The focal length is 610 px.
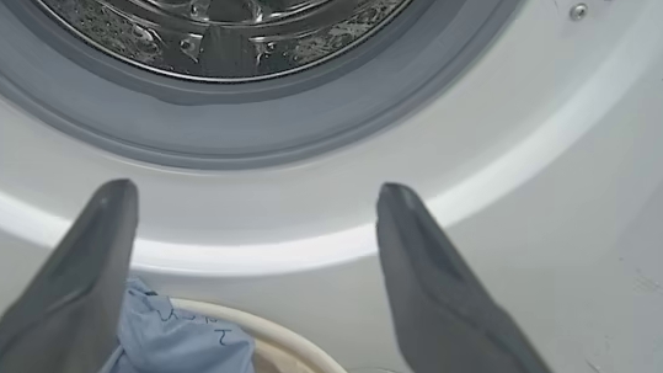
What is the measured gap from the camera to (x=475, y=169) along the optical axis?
1.261 ft

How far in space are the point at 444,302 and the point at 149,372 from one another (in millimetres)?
346

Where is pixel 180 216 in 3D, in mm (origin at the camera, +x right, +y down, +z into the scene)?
(-103, 21, 404)

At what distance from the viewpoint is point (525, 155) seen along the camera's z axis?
373mm

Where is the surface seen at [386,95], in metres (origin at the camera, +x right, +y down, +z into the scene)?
(0.031, -0.052, 0.345)

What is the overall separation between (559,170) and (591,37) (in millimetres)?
84

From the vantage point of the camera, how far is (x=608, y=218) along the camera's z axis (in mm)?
409

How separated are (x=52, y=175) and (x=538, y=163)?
0.30 metres

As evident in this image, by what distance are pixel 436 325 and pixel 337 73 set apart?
0.30 metres

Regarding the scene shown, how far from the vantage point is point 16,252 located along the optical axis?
15.15 inches

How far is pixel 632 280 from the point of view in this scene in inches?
35.37

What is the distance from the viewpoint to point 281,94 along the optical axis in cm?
37.6

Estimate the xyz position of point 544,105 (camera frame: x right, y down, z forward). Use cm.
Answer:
(12.2, -4.7, 35.5)

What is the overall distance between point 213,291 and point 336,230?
0.10m

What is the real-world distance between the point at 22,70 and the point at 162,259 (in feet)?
0.52

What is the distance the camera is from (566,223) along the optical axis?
16.09 inches

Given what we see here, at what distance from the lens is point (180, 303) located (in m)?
0.43

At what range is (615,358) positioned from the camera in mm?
780
